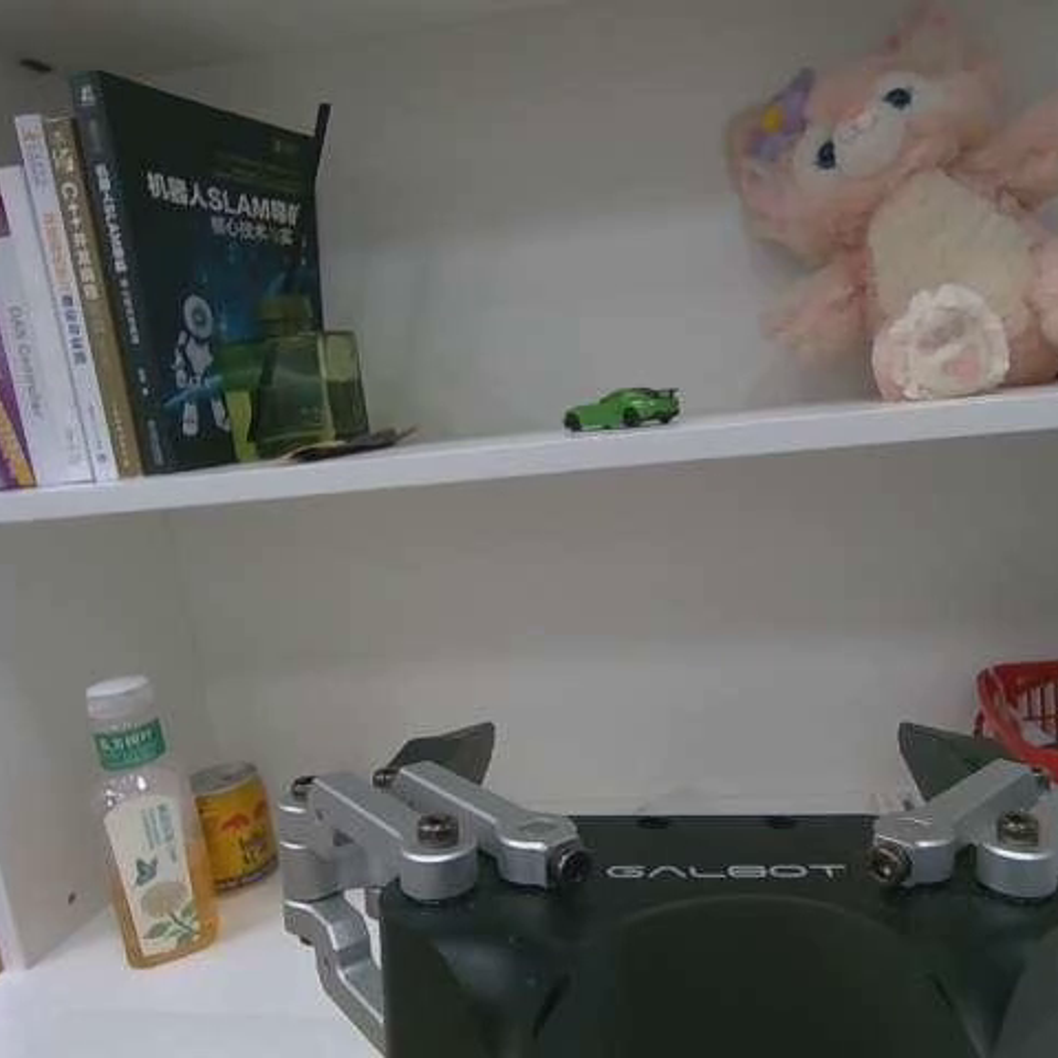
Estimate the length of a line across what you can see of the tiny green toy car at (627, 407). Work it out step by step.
Physical size ~ 7.9 cm
Endpoints: (564, 415), (680, 402)
Size in pixels = sqrt((680 - 564)**2 + (415 - 402)**2) = 117 px
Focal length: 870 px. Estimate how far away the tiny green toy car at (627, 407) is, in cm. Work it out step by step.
Depth = focal length * physical size / size in pixels = 870 * 7.9 / 117 = 58.7 cm
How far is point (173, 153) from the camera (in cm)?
59.0
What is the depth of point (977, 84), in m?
0.567
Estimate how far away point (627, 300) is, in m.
0.702
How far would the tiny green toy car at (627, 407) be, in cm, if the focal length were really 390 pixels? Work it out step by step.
Depth = focal length * physical size / size in pixels = 390 * 7.9 / 117 = 26.3 cm
